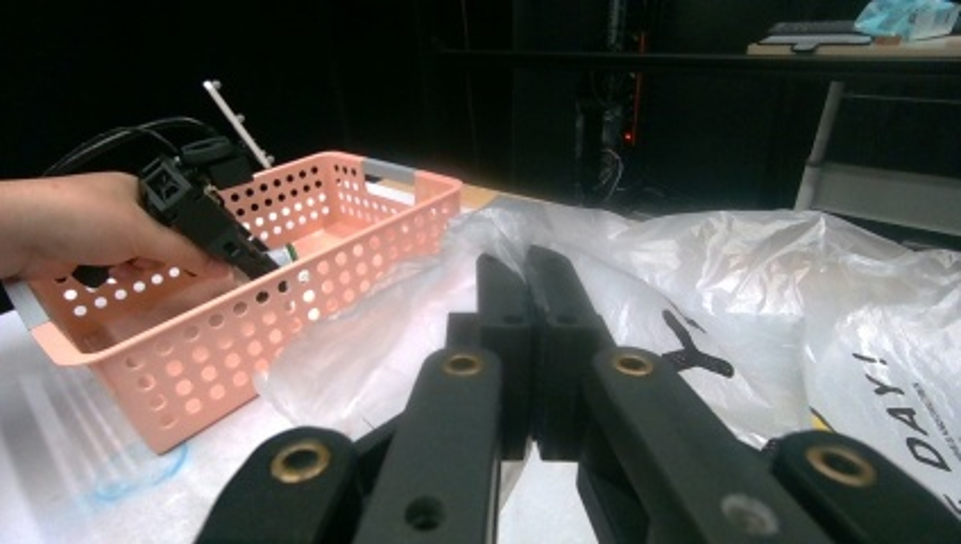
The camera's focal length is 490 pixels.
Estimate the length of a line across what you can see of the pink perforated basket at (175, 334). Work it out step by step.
True size ~ 26.7 cm
Edges: (91, 367), (458, 198)
Size in the image = sqrt((458 - 91)**2 + (367 - 198)**2) = 404 px
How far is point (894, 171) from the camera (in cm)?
135.2
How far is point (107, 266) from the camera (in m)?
0.36
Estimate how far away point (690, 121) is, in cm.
182.5
